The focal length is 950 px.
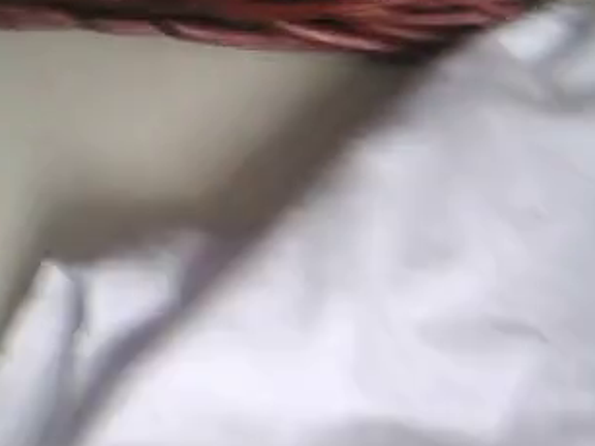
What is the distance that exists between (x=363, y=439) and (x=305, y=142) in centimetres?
9.6

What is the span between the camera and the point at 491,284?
297 millimetres

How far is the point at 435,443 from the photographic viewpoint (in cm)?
27.8

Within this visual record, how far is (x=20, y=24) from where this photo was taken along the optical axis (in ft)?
0.98

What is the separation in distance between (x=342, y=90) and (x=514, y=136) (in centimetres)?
5.7

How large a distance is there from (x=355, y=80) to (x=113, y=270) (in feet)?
0.34

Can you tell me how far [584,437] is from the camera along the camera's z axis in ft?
0.95

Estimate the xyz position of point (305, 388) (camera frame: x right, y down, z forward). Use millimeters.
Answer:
(2, 48, 276)

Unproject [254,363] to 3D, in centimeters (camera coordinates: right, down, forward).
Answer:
(-1.2, 4.1, 27.3)

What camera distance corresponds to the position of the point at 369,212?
0.916ft

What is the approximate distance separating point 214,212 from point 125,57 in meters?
0.06

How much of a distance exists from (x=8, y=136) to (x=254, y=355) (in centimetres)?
10.3

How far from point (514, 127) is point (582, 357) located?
0.08 metres

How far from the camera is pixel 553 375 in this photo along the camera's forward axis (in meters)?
0.29

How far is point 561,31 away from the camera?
326mm

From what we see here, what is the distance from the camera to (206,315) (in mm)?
270

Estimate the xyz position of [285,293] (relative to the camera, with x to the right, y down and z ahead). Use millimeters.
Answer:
(-3, 20, 270)

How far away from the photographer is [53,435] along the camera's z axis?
0.881 ft
